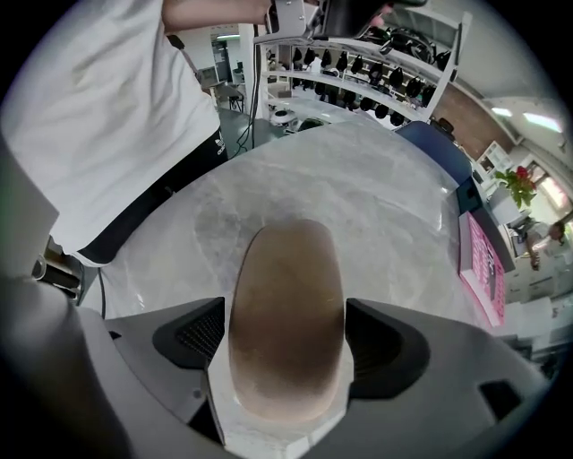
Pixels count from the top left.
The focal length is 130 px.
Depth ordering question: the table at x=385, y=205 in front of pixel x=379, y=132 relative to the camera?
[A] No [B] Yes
B
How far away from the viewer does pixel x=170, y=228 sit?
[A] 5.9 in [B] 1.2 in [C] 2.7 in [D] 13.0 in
A
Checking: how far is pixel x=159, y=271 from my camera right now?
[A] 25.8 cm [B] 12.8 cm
B
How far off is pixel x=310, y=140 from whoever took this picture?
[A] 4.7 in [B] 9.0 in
B
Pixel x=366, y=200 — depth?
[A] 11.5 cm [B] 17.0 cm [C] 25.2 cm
B
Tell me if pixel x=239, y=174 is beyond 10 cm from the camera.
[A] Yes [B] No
A
